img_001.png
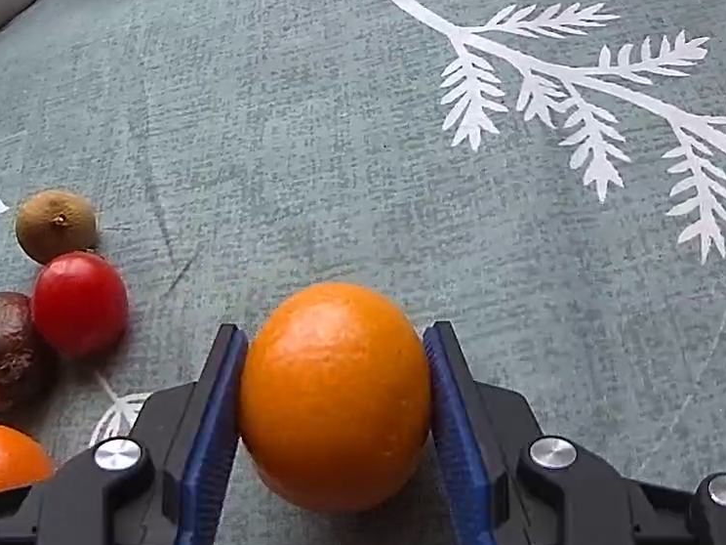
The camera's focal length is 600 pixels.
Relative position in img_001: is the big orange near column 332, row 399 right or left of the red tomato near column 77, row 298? Right.
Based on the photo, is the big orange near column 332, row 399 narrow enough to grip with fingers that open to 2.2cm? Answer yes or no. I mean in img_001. No.
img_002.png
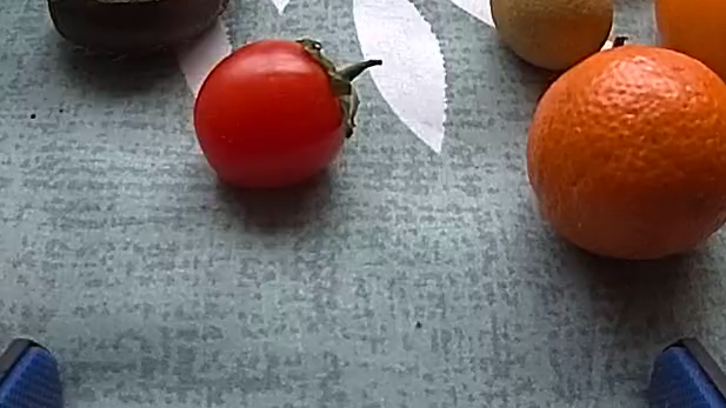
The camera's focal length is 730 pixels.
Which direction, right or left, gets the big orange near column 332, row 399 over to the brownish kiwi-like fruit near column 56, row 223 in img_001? Left.
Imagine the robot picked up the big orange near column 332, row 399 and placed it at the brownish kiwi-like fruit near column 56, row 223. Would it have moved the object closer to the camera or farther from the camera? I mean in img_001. Farther.
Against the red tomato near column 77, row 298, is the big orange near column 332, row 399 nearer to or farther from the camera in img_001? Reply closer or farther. Closer.
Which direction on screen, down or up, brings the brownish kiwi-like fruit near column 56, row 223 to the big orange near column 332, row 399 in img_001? Down.
